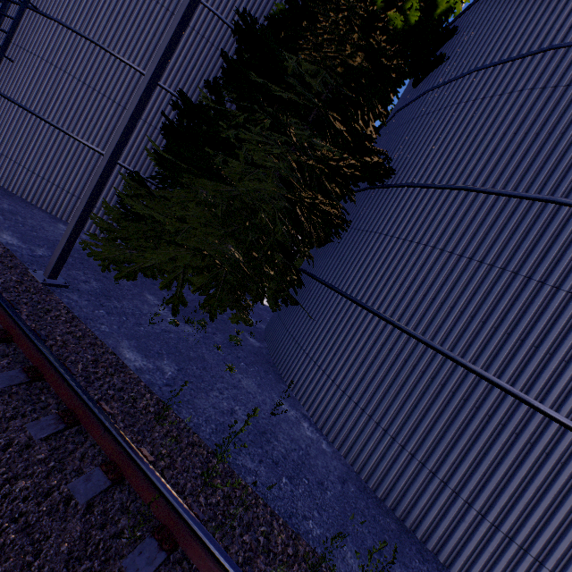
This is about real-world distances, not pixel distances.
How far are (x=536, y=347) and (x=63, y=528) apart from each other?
19.9 feet

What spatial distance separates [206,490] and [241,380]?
3194 millimetres

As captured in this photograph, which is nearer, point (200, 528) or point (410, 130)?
point (200, 528)

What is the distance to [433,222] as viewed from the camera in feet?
20.0

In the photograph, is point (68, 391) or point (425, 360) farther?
point (425, 360)

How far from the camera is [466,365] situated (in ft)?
15.8

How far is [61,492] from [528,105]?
8.97 m

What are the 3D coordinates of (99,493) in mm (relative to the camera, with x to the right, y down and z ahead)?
(-1639, 1828, 2516)

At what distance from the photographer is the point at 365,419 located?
18.5 ft

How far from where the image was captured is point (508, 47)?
6.39 meters

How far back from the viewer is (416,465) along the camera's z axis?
4883mm

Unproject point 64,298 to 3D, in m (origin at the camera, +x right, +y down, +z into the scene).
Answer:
(-4.28, 0.23, 5.54)

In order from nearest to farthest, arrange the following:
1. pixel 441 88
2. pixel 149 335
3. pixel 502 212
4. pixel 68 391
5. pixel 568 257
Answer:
1. pixel 68 391
2. pixel 568 257
3. pixel 502 212
4. pixel 149 335
5. pixel 441 88

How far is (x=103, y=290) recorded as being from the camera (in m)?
6.74

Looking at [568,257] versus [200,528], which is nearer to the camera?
[200,528]

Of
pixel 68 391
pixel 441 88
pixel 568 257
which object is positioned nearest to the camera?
pixel 68 391

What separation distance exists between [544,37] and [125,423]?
33.1 feet

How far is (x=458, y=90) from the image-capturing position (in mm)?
7031

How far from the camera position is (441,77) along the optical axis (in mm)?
7945

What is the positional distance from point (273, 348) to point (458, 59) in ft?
31.2

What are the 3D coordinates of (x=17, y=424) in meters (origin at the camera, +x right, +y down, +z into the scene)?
(-2.54, 1.31, 2.71)

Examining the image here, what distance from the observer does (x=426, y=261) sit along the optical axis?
5863mm

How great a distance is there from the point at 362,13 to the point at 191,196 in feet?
18.5
